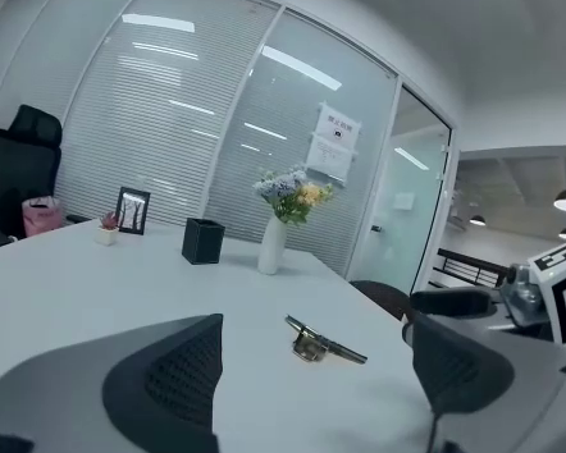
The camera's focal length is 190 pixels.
the small silver clip near <322, 342> z distance from camera (m)	0.28
camera range to pixel <421, 349> (m)	0.06
depth reading for pixel <441, 136> (m)	1.52
3D distance between the small silver clip near <322, 342> and pixel <437, 367> (m)	0.27
straight-line distance pixel <441, 227> to pixel <205, 103> (m)	2.27
distance from camera to pixel <437, 367> (m)	0.05
pixel <205, 103> depth value (m)	1.00
depth excess of pixel <441, 227> over pixel <249, 401> (m)	1.40
